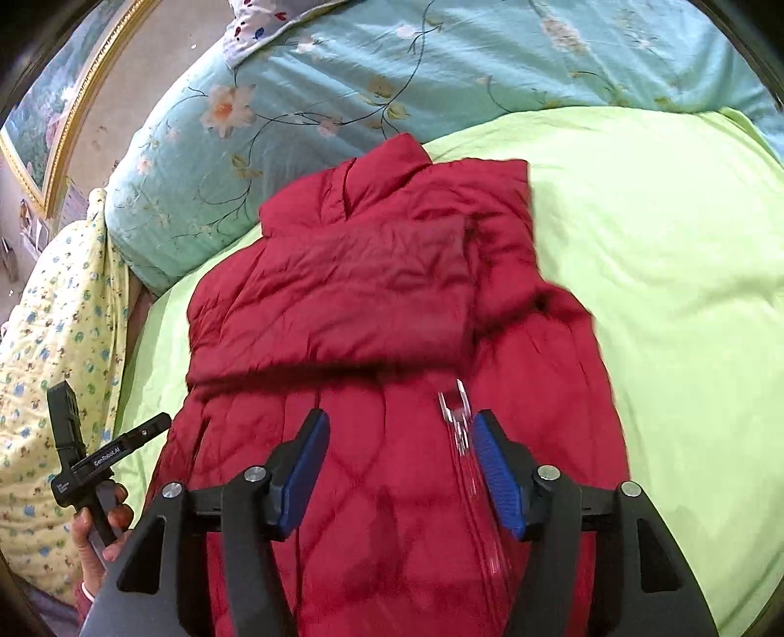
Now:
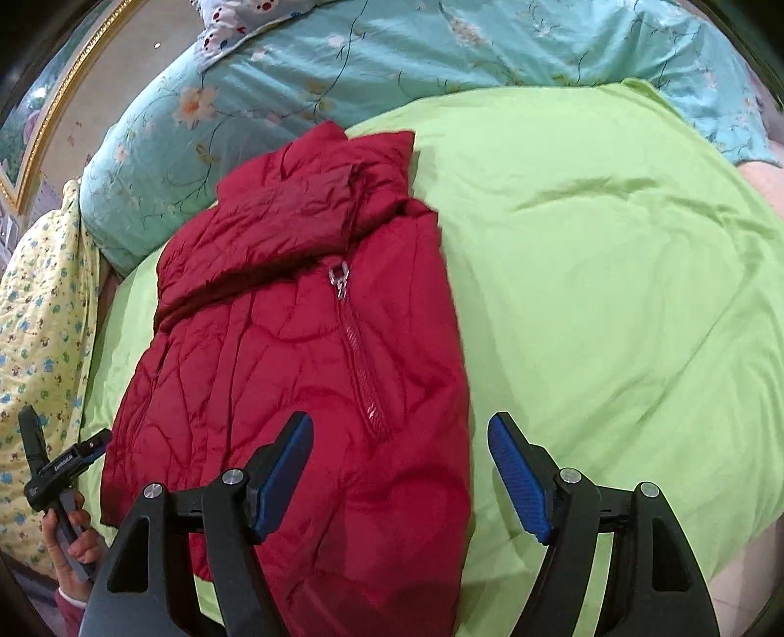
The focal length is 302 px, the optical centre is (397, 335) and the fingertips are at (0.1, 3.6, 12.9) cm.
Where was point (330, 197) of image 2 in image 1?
[434, 268]
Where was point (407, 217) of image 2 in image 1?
[553, 319]
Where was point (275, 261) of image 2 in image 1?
[352, 364]
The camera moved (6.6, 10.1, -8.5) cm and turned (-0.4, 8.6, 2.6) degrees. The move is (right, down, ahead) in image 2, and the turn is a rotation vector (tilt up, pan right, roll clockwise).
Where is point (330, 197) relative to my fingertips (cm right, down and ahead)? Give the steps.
Match in image 1: (434, 268)
Lens distortion: too large to triangulate
Depth by eye ≈ 30.2 cm
Right of the camera ≈ -7.4 cm
Down from the camera ≈ -15.2 cm
Offset = (right, down, depth) - fingertips = (-7.4, -15.2, 30.2) - (0.1, 3.6, 12.9) = (-7.5, -18.8, 17.3) cm
Between the fingers? no
